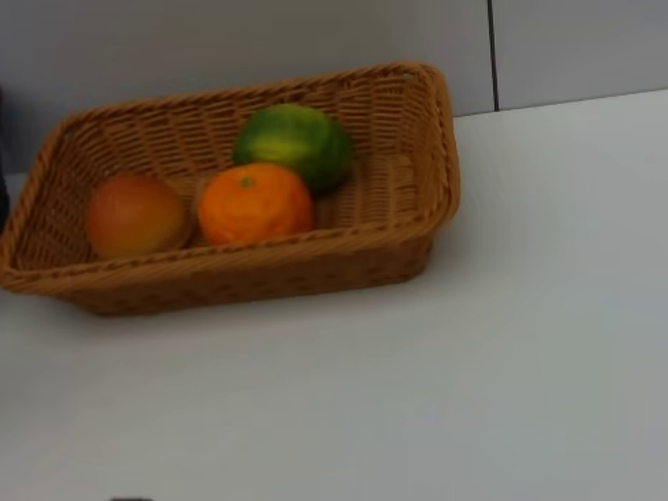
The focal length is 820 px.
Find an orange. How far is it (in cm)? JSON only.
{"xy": [254, 202], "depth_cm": 52.0}
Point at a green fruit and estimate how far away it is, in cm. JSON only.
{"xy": [294, 137], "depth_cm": 56.6}
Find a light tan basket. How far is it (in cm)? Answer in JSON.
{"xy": [385, 239], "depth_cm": 47.3}
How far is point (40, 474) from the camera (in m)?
0.482
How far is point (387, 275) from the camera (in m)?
0.532
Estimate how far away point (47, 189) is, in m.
0.573
